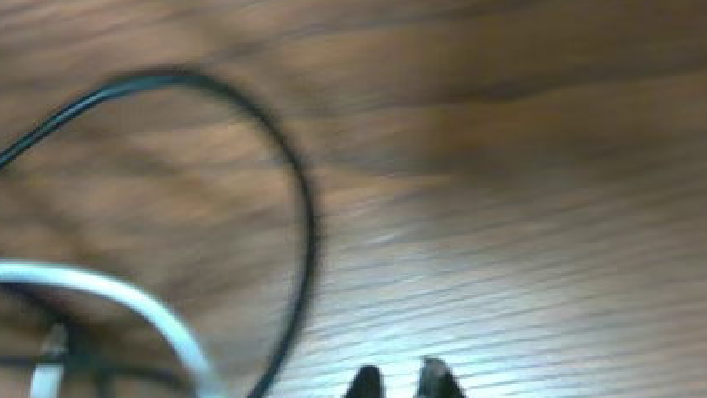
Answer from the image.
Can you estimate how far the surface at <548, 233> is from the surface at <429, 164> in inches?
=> 1.6 in.
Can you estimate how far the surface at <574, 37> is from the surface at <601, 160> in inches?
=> 1.4 in.
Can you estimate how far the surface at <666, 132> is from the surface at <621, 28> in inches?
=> 1.3 in.
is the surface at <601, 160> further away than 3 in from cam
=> Yes.
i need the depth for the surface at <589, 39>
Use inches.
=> 6.2 in.
